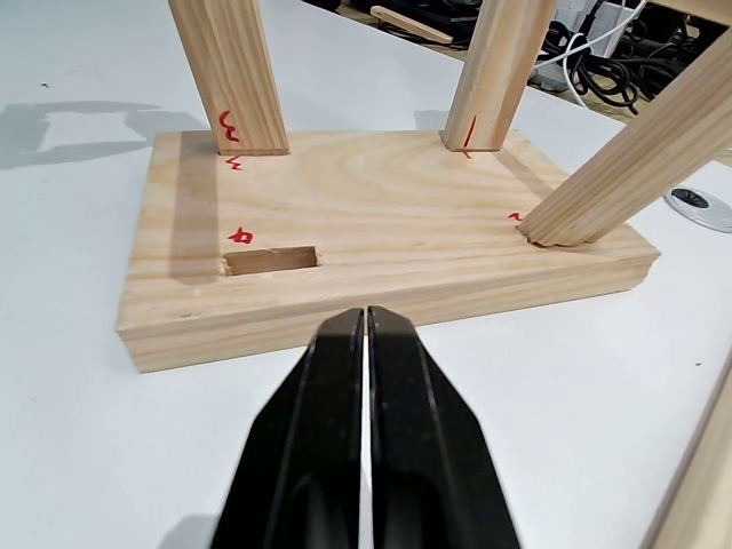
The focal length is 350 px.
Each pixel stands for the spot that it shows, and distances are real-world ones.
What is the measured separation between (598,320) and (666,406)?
0.148 ft

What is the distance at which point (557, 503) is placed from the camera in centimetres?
11.3

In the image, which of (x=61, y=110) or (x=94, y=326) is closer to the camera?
(x=94, y=326)

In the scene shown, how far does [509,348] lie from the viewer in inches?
6.07

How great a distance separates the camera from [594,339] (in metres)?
0.164

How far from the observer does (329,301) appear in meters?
0.131

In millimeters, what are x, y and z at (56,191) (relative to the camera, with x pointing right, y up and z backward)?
(-165, 55, -184)

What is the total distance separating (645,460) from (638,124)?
124 millimetres

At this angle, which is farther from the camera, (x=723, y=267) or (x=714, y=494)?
(x=723, y=267)

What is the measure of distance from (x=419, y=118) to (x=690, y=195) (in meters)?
0.223

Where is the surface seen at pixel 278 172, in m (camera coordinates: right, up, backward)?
(-0.046, 0.064, -0.182)

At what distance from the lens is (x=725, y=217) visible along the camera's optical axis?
0.253 m

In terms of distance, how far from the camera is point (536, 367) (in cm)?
14.9

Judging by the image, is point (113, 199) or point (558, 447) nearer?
point (558, 447)

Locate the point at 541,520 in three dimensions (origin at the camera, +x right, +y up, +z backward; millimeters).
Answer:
(55, -71, -109)

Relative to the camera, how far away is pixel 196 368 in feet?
0.428

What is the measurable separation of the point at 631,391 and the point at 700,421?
0.092 feet

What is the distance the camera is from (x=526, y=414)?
0.133 m

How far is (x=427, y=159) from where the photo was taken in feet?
0.690

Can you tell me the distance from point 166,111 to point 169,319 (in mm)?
217

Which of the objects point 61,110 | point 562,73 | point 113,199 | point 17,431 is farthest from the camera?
point 562,73

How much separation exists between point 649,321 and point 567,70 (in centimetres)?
39.8

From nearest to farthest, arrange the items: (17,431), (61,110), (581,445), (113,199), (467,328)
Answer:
(17,431)
(581,445)
(467,328)
(113,199)
(61,110)
